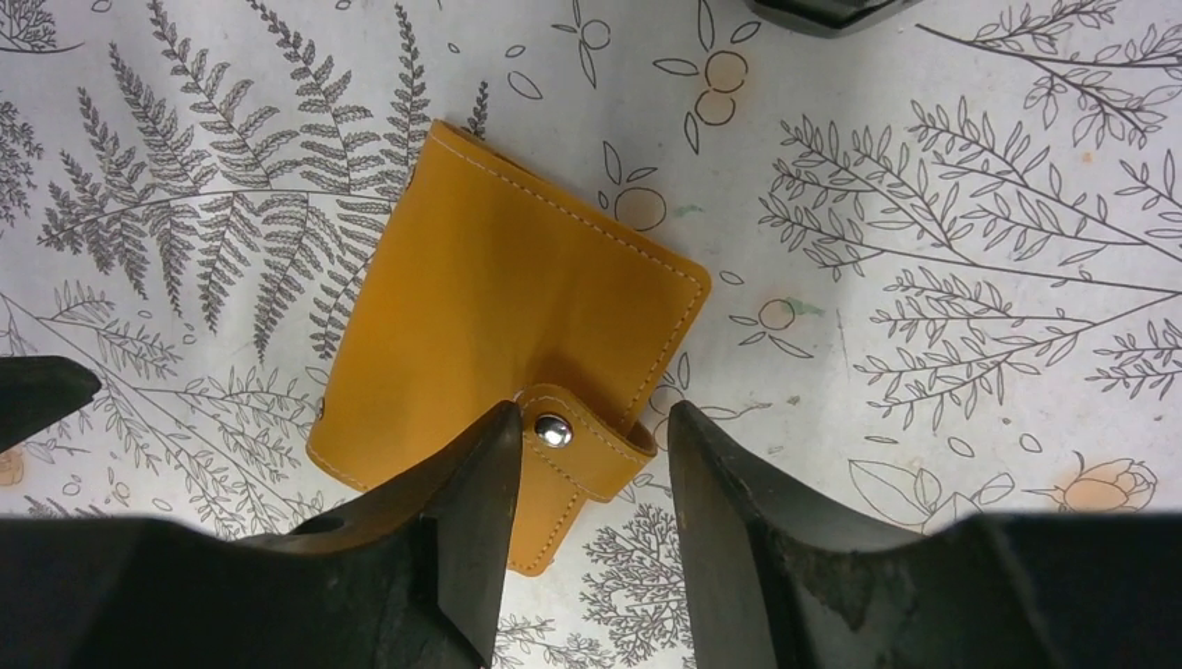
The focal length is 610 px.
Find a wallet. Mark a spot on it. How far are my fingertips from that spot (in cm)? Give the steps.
Where the fingertips would meet: pixel (593, 415), depth ≈ 14.9 cm
Wallet: pixel (527, 305), depth ≈ 15.2 cm
Forward = object depth - fingertip depth = 15.2 - 14.9 = 0.3 cm
Right of the fingertips ≈ -1.7 cm
Down from the fingertips ≈ -2.7 cm
Distance = √(forward² + right² + down²) = √(0.3² + (-1.7)² + (-2.7)²) = 3.2 cm
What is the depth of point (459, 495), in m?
0.088
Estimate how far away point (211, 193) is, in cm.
17.3
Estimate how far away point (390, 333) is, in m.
0.163
